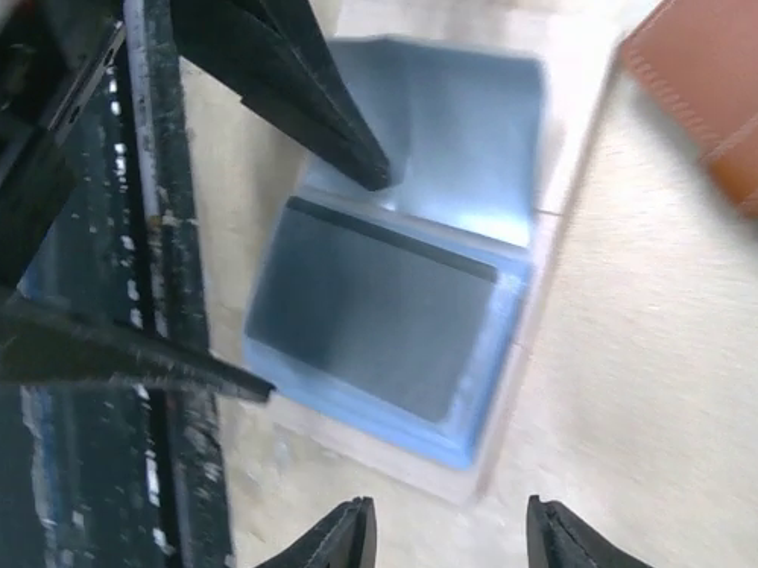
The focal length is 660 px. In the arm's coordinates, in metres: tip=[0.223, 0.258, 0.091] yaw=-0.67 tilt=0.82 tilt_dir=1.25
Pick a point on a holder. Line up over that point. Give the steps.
Holder: pixel (397, 324)
Where the gripper would land: (531, 436)
Gap right in the picture ≈ -0.048 m
Gap up in the picture ≈ 0.037 m
Picture right, in the arm's axes = (cos(yaw), sin(yaw)) = (cos(-0.67), sin(-0.67)) = (0.784, -0.621)
Picture up, in the arm's axes = (-sin(yaw), cos(yaw)) = (0.621, 0.784)
Move = gap right · picture right + gap up · picture up = -0.048 · (0.784, -0.621) + 0.037 · (0.621, 0.784) = (-0.015, 0.059) m
New position = tip + move = (0.223, 0.258) + (-0.015, 0.059) = (0.208, 0.317) m
Length of the move = √((-0.015)² + 0.059²) = 0.061 m
Lined up already (within 0.02 m)? 0.061 ≥ 0.02, so no
